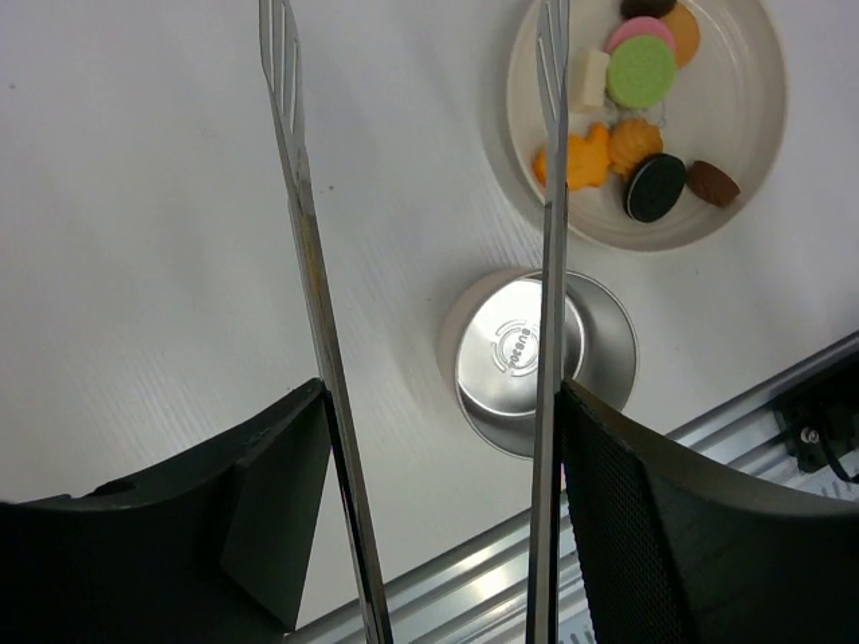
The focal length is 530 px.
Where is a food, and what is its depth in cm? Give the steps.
Pixel: (708, 181)
Edge pixels: (690, 170), (734, 199)
Size in pixels = sqrt((734 - 690)^2 + (199 - 170)^2) = 53 px
Real size: about 3.5 cm
Depth = focal length * real size / size in pixels = 530 * 3.5 / 53 = 35.0 cm
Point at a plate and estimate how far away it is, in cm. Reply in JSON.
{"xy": [722, 114], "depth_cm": 37.0}
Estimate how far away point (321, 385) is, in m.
0.140
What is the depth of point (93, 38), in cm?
30.6
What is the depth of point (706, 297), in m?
0.393
